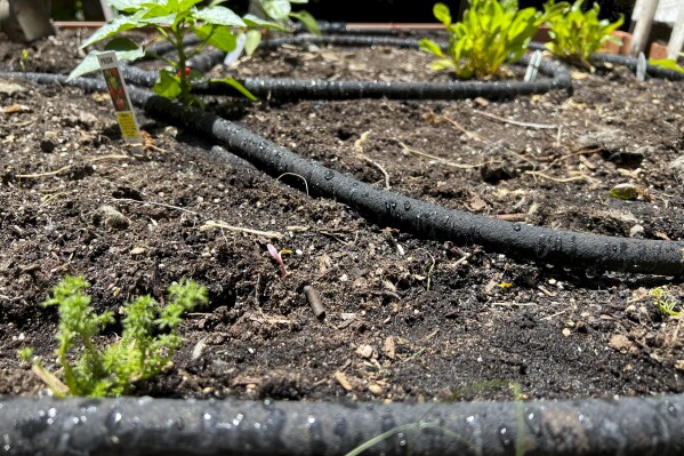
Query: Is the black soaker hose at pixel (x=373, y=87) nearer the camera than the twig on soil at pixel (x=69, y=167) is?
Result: no
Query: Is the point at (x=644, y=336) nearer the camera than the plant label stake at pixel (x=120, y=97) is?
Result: yes
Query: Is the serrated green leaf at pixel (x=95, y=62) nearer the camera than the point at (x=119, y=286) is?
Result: no
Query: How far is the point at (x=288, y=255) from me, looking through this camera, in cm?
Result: 50 cm
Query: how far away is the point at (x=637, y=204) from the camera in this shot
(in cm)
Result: 56 cm
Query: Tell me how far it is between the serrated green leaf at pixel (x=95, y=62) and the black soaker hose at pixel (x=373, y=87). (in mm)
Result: 238 mm
